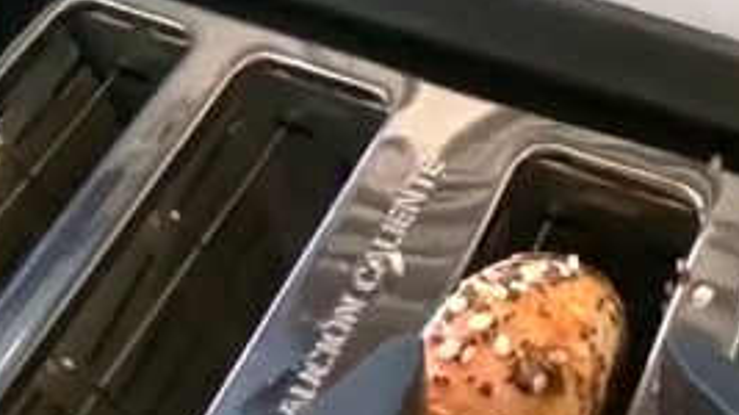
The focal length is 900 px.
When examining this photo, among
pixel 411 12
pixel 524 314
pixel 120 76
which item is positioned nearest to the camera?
pixel 524 314

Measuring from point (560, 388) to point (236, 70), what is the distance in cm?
9.2

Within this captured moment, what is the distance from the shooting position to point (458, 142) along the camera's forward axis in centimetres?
15.7

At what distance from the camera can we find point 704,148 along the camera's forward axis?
0.145m

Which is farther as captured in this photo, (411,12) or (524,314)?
(411,12)

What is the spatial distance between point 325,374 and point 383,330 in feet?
0.036

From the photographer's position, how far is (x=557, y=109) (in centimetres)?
15.5

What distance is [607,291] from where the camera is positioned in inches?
5.15

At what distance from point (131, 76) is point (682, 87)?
0.366ft

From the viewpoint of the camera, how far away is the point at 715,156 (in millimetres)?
145

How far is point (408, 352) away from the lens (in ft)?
0.329

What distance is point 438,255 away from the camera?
0.145 meters

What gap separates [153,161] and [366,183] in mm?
40

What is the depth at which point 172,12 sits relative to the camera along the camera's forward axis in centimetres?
18.5

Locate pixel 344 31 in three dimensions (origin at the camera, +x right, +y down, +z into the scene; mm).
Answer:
(-4, -33, 170)

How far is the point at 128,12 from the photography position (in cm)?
18.6

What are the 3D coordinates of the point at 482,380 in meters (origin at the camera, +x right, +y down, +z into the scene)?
(0.014, 0.022, 0.111)

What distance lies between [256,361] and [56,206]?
2.96 inches

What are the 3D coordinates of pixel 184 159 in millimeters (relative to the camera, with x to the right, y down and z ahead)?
(-33, -9, 169)

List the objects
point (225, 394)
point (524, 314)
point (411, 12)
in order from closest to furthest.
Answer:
point (524, 314), point (225, 394), point (411, 12)

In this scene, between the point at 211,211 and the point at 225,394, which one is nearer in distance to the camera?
the point at 225,394

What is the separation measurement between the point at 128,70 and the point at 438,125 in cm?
7.2

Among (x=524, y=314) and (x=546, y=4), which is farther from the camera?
(x=546, y=4)
